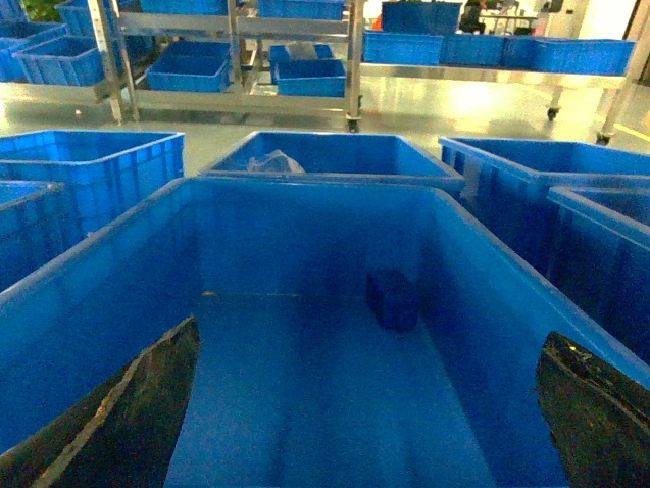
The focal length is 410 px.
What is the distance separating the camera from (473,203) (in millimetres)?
775

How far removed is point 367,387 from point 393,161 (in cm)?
67.3

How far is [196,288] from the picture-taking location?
52.8 cm

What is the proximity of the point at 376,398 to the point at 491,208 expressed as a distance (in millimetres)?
432

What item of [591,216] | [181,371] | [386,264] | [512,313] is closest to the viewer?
[181,371]

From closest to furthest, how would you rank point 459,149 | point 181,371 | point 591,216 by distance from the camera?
1. point 181,371
2. point 591,216
3. point 459,149

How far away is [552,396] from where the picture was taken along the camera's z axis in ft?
0.295

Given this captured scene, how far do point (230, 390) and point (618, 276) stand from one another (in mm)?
388

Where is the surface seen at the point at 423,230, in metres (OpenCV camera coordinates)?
(0.122, -0.016, 0.506)

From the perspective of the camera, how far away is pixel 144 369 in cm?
7.8

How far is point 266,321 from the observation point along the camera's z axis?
0.498 meters

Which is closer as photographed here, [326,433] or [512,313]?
[512,313]

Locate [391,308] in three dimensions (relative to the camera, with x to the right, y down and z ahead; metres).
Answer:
(0.076, 0.075, 0.470)

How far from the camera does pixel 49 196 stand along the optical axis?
448 mm

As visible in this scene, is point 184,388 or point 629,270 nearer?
point 184,388

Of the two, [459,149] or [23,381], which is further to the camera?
[459,149]

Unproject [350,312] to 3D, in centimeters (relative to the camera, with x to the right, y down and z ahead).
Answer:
(3.2, 8.7, 51.2)

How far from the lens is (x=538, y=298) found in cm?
25.4

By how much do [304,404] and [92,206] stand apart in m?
0.441

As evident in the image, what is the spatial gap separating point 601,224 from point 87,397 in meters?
0.461

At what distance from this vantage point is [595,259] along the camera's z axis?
42.2 cm

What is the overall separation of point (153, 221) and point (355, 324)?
0.250 meters

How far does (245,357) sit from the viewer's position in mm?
437
